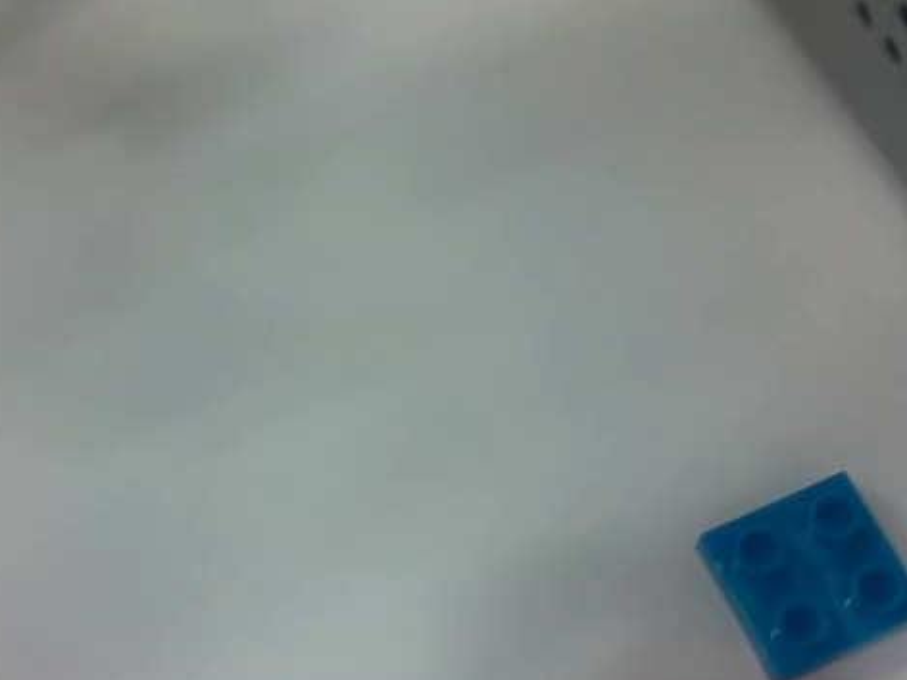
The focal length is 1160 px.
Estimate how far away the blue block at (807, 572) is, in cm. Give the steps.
Real size ≈ 3.1 cm
Opposite edges: (773, 503), (846, 649)
Size in pixels = sqrt((846 - 773)^2 + (649 - 503)^2) = 163 px
Distance = focal length * real size / size in pixels = 1160 * 3.1 / 163 = 22.1 cm
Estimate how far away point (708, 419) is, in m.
0.257
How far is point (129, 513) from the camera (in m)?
0.278
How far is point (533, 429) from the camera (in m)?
0.264
